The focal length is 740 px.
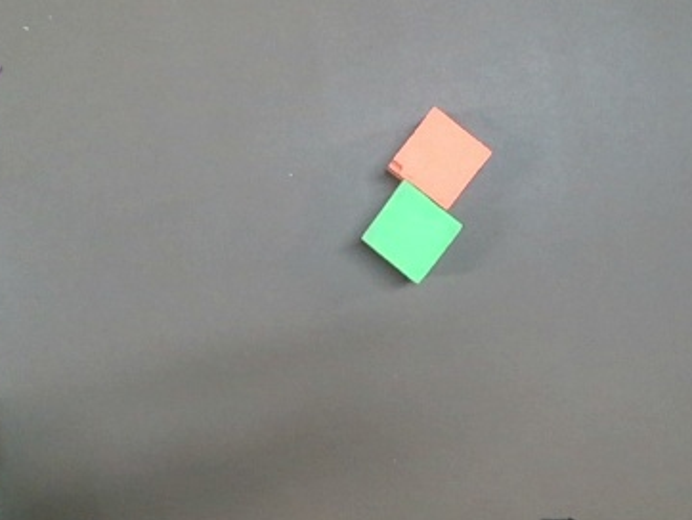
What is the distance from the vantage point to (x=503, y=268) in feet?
2.11

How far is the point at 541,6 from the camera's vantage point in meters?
0.63

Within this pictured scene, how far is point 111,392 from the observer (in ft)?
2.18

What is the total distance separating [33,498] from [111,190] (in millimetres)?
287

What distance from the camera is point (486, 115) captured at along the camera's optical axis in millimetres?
637

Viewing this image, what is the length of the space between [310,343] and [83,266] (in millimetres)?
211

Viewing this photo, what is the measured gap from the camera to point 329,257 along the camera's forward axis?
0.65 meters

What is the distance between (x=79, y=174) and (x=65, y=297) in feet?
0.36

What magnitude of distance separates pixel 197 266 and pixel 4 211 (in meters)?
0.18

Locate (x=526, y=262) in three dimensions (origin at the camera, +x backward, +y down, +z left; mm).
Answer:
(-642, 3, -158)

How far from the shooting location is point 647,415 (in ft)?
2.12

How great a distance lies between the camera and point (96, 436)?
0.67m

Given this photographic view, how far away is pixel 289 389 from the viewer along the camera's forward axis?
65.7 cm

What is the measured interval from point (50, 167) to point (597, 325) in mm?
499

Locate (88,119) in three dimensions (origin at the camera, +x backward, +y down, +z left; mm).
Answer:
(-651, -122, 223)

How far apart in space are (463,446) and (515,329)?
0.372ft

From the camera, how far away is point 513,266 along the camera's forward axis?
64.3 cm

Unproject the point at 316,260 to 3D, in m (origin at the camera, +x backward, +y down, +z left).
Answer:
(-0.650, 0.001, 0.025)
